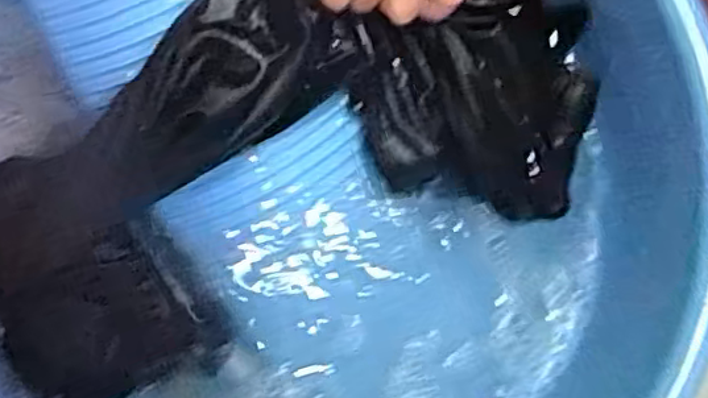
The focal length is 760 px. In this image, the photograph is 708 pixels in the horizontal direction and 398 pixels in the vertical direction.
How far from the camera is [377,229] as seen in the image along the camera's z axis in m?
0.49

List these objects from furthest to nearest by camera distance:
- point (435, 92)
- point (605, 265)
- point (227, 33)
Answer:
point (605, 265), point (435, 92), point (227, 33)

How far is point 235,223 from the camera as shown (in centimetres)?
48.3

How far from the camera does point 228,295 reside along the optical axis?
48.2 cm

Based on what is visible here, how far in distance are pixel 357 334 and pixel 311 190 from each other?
9.4 centimetres

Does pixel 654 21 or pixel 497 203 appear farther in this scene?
pixel 497 203

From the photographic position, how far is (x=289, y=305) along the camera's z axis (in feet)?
1.60

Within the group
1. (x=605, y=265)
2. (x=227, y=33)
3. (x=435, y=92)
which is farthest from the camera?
(x=605, y=265)

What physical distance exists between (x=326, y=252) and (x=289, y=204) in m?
0.04

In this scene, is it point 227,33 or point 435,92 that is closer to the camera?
point 227,33

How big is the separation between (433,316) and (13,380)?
0.845 feet

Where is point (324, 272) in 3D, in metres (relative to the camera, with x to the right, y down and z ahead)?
(-0.019, 0.046, 0.489)

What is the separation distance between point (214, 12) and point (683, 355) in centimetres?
30.6

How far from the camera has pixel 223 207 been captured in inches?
18.91

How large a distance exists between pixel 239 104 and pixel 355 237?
121mm

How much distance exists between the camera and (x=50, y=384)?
1.471 ft

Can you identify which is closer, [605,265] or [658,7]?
[658,7]

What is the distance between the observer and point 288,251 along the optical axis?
1.599 feet

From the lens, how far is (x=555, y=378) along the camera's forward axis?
0.50 metres

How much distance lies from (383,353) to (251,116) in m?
0.17

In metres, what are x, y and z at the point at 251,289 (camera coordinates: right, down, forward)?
(-0.065, 0.057, 0.485)

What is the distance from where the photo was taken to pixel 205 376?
478 millimetres

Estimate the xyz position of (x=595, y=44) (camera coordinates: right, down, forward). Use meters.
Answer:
(0.150, -0.097, 0.493)
